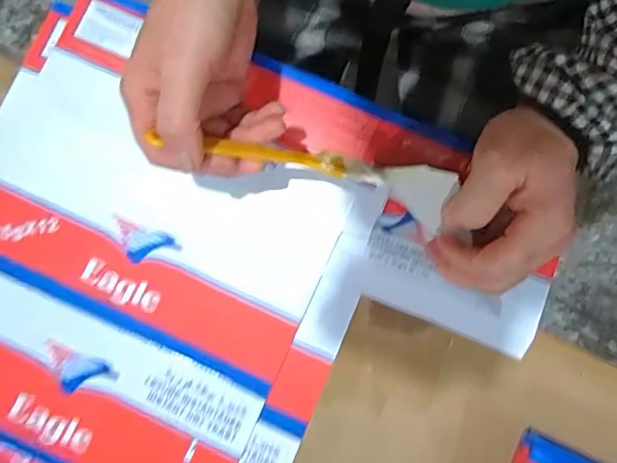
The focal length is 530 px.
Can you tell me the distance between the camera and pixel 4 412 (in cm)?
36.7

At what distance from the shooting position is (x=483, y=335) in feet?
1.13

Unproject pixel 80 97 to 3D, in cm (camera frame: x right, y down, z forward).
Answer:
(-15.6, -9.4, 37.1)

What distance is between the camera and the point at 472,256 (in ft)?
1.00

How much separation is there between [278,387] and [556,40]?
296 mm

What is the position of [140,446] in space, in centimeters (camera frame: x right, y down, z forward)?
(-10.1, 12.9, 35.9)

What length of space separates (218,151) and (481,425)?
9.21 inches

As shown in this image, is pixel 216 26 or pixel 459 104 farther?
pixel 459 104

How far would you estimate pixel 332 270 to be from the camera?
0.35 metres

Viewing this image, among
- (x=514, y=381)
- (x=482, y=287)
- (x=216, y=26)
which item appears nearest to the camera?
(x=216, y=26)

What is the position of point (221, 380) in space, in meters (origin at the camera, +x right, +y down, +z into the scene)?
(-0.052, 0.091, 0.357)

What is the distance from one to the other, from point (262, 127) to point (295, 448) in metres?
0.20

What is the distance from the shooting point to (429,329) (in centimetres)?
35.1

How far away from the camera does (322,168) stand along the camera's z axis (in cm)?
31.4

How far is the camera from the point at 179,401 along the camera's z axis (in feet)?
1.18

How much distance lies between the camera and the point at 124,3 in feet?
1.23

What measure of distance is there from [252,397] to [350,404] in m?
0.06

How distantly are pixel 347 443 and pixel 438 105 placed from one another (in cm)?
24.1

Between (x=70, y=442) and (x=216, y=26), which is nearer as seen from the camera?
(x=216, y=26)

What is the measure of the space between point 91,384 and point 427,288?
0.22m

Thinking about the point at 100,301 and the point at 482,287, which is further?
the point at 100,301

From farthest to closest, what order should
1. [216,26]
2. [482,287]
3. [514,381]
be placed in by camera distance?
1. [514,381]
2. [482,287]
3. [216,26]

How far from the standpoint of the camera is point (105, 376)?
14.24 inches
